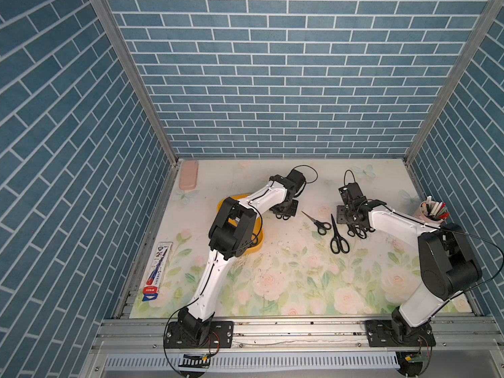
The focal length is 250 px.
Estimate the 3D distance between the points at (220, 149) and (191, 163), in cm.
15.7
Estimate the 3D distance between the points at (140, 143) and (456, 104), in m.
1.247
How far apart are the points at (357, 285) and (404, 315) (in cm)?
21.6
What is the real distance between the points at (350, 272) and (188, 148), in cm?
92.7
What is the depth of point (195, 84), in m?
0.961
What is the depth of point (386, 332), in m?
0.750
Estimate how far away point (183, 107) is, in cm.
104.0
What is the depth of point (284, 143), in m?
1.198
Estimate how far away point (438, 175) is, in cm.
105.9
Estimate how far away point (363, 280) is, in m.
0.865
